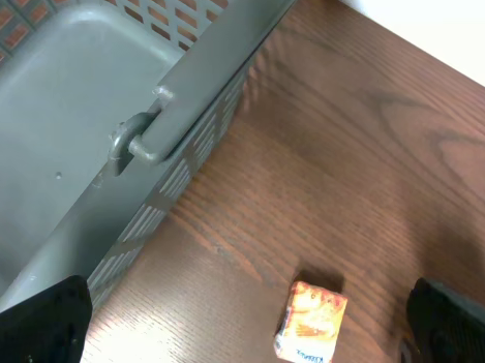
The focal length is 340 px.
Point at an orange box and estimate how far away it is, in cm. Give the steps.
Position in the image: (307, 336)
Opposite edges: (284, 317), (337, 334)
Size in pixels = sqrt((337 - 284)^2 + (334 - 317)^2) = 56 px
True size ≈ 5.4 cm
Distance = focal length * true size / size in pixels = 340 * 5.4 / 56 = 32.8 cm
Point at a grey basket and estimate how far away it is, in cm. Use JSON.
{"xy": [48, 191], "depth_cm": 35.7}
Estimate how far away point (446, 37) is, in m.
0.395
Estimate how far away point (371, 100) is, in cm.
41.0
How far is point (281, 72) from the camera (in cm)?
40.9
